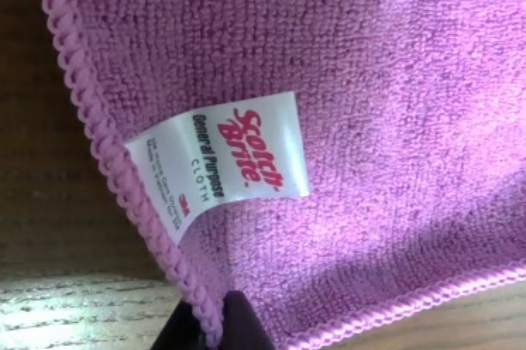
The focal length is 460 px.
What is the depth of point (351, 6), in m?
0.091
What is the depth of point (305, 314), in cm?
10.9
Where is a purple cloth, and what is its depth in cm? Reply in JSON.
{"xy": [447, 17], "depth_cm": 10.0}
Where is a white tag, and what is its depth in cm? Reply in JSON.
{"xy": [217, 157], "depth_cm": 8.9}
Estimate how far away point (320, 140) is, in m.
0.099
